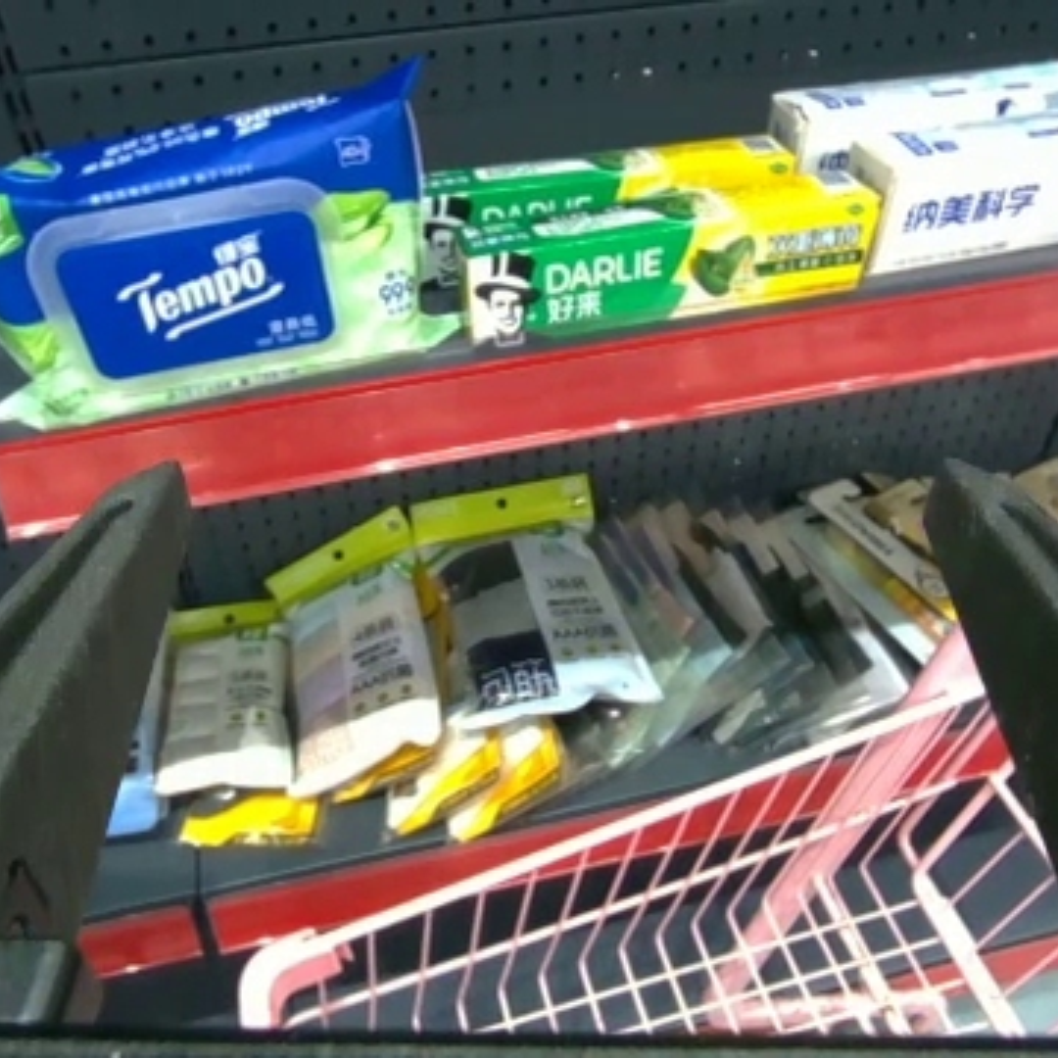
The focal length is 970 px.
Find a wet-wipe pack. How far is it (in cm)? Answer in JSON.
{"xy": [183, 254], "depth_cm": 37.0}
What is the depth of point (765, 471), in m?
0.905
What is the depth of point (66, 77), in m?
0.577
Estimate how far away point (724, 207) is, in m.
0.446
